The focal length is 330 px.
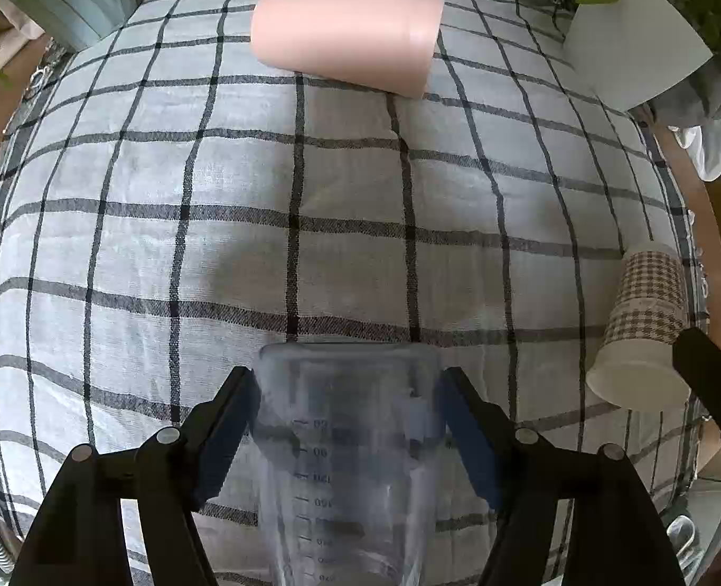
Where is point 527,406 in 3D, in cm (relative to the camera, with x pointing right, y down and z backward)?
(9.3, 6.3, -15.6)

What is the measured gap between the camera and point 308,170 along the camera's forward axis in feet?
0.533

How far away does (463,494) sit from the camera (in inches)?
5.63

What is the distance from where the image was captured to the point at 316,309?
0.496 ft

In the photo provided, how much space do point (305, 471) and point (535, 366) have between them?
136mm

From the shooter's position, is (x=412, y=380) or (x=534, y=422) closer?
(x=412, y=380)

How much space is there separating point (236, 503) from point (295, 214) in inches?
5.92

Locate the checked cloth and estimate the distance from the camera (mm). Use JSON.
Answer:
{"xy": [140, 226], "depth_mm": 145}

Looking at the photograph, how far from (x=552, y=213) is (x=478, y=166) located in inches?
2.33

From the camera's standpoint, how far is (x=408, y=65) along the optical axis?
13.8cm

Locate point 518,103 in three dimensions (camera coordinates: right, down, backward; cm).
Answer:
(12.2, -14.3, -19.5)

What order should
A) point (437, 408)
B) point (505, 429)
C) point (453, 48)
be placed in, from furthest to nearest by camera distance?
point (453, 48)
point (437, 408)
point (505, 429)

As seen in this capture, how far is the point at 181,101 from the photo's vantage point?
162 mm

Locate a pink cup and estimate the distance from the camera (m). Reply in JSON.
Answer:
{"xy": [346, 49], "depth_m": 0.139}

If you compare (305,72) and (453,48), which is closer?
(305,72)

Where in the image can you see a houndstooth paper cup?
[639,332]

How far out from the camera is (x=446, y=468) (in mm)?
145

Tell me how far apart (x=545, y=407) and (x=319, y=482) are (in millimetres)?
137

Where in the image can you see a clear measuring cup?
[346, 464]

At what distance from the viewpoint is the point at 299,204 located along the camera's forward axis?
0.159m

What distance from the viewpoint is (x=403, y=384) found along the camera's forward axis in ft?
0.332
